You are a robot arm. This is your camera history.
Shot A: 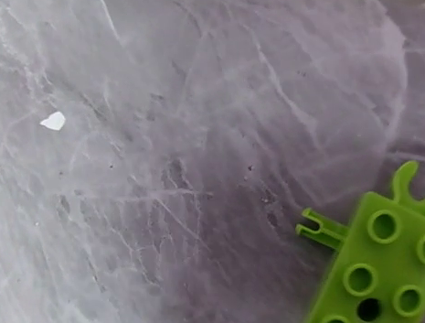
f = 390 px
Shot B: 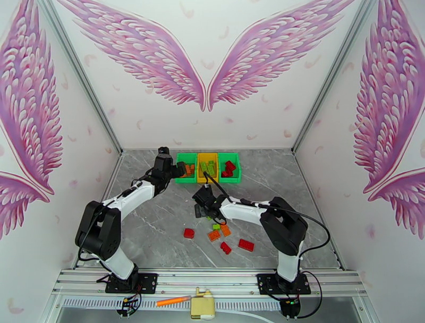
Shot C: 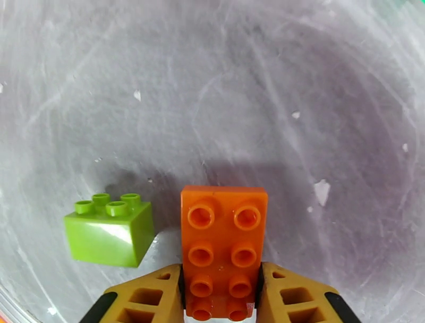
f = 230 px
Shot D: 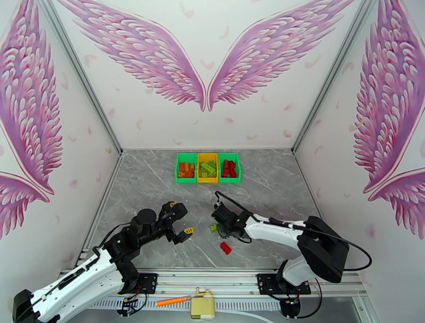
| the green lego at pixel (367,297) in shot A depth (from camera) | 9.1cm |
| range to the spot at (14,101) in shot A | 16.0cm |
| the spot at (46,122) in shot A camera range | 15.3cm |
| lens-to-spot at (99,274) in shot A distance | 13.8cm |
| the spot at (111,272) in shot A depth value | 13.7cm |
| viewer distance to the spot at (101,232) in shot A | 14.0cm |
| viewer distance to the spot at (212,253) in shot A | 12.9cm |
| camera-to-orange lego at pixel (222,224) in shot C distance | 7.8cm |
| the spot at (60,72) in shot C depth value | 9.5cm |
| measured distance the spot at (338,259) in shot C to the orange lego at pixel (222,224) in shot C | 8.5cm |
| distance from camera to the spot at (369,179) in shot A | 12.0cm |
